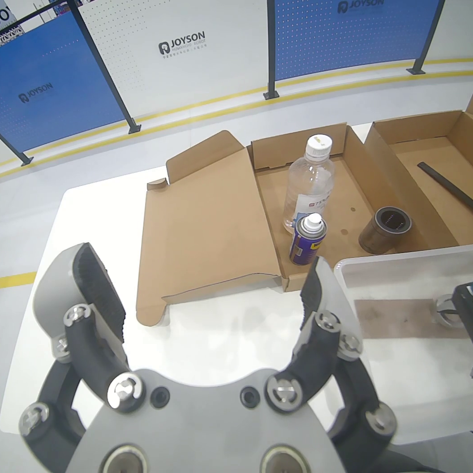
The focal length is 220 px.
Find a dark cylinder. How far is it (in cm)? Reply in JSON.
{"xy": [383, 228], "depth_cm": 31.0}
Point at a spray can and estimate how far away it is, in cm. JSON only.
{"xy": [308, 239], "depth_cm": 30.7}
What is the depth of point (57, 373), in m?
0.075
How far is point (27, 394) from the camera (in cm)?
37.1
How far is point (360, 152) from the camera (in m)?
0.413
